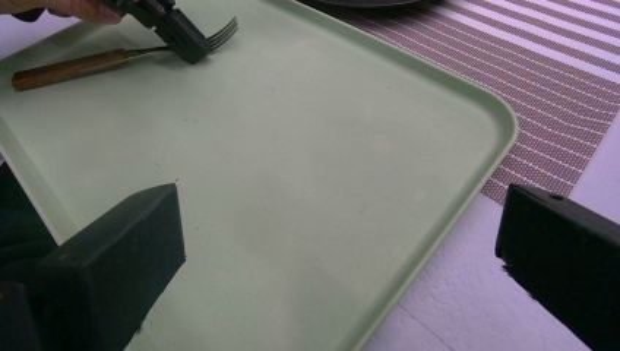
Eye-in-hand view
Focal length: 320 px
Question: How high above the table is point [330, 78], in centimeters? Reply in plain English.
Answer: It's 0.0 cm up.

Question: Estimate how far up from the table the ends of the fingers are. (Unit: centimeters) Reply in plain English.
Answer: I'd estimate 8.0 cm.

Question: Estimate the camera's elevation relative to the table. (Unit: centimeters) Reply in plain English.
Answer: The camera is at 17.8 cm.

